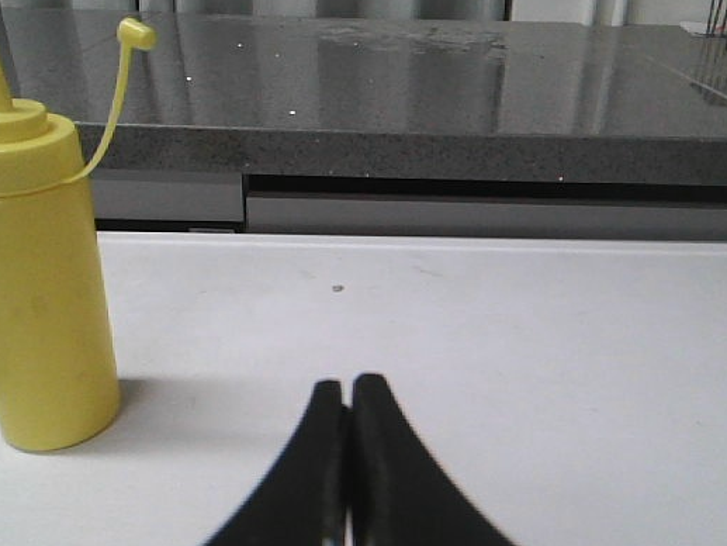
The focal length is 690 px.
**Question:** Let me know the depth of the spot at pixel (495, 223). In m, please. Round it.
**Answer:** It's 0.60 m away.

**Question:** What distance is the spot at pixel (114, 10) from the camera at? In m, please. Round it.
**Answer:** Approximately 1.07 m.

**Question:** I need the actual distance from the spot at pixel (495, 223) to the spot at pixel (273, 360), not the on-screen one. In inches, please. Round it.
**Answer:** approx 10 in

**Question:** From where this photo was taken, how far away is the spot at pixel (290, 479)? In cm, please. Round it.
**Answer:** Its depth is about 8 cm.

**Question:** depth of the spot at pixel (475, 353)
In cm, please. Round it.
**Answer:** I'd estimate 45 cm.

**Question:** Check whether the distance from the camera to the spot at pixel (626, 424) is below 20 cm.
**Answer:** No.

